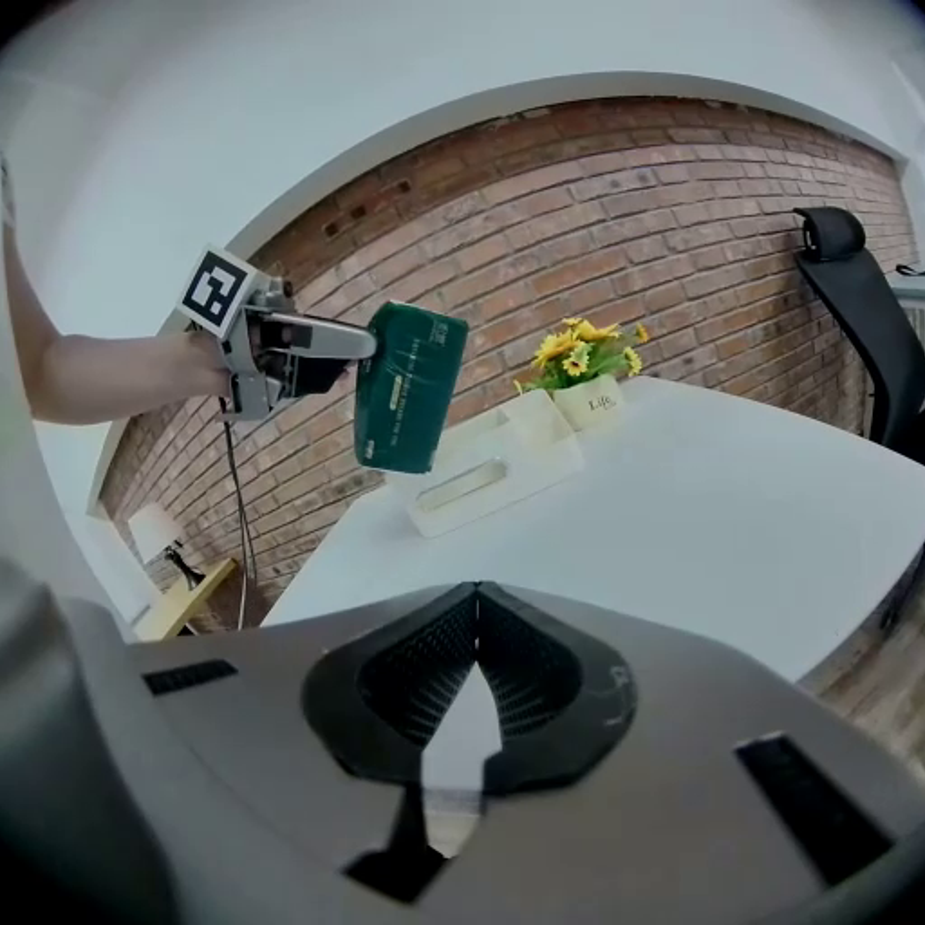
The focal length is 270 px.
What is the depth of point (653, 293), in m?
0.519
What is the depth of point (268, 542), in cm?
80.3
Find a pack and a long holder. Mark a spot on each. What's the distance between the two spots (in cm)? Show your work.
Pack: at (407, 385), depth ≈ 23.6 cm
Long holder: at (488, 472), depth ≈ 33.5 cm
Gap in the image plane ≈ 11.2 cm
Depth gap = 33.5 − 23.6 = 9.9 cm
Straight-line distance = √(gap in the image plane² + depth gap²) = √(11.2² + 9.9²) = 14.9 cm
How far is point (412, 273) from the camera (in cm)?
52.4
